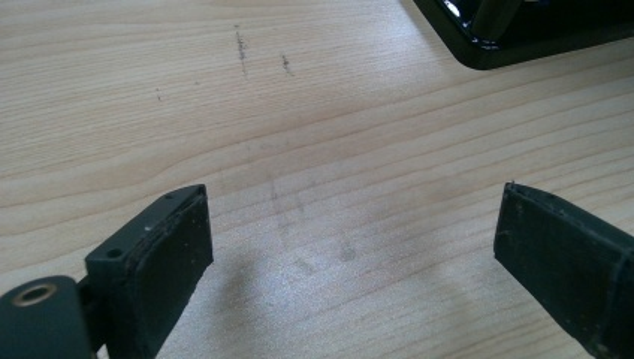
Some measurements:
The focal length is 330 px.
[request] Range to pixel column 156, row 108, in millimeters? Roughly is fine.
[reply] 151
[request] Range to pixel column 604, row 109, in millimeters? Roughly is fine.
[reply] 150
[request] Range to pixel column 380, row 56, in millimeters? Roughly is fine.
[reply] 168
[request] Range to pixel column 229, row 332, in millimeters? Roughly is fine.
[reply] 104
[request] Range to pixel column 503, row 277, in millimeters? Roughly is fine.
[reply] 113
